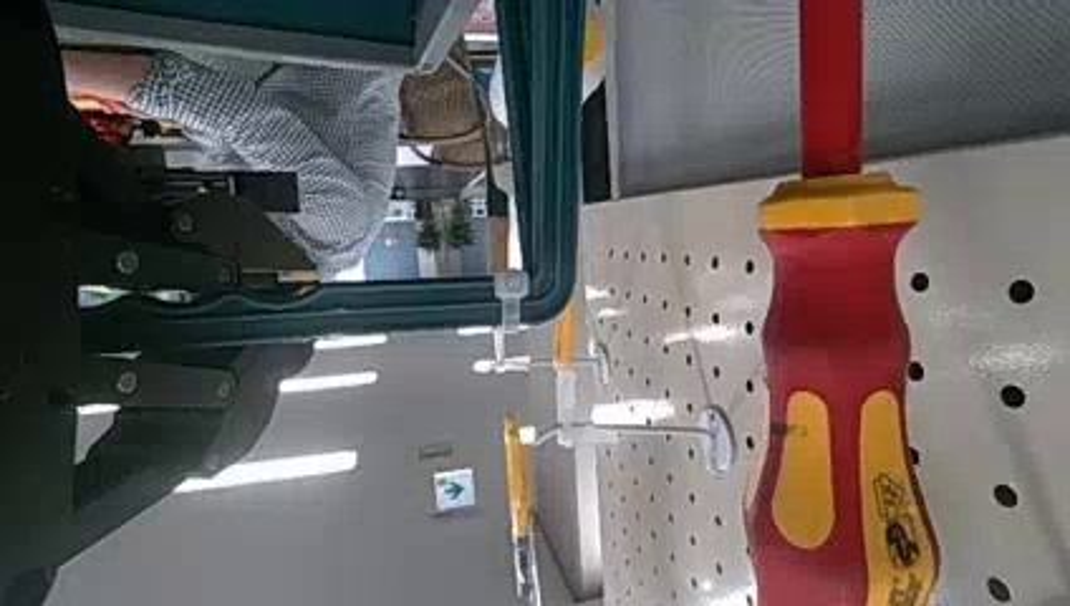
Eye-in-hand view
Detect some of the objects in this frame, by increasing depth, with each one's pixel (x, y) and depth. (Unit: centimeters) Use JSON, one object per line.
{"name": "red and yellow screwdriver", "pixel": [836, 511], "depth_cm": 9.0}
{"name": "metal pegboard hook", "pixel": [715, 433], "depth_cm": 29.3}
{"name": "white pegboard", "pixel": [680, 281], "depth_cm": 32.1}
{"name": "yellow handled tool", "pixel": [516, 453], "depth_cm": 43.4}
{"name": "green exit sign", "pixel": [452, 488], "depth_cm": 302.3}

